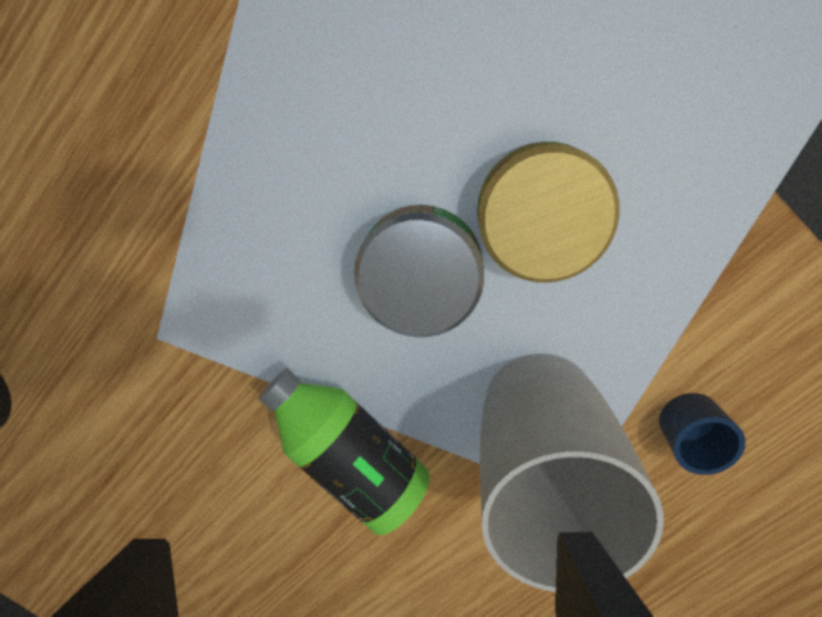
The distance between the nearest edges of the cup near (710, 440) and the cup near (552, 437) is 4 centimeters.
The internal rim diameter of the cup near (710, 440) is 4 centimeters.
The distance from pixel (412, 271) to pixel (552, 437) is 13 centimeters.
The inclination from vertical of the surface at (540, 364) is 7 degrees.
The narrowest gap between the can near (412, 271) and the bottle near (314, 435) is 6 centimeters.
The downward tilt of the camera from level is 68 degrees.
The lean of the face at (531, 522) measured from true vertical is 1 degree.
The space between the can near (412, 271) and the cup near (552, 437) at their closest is 5 centimeters.
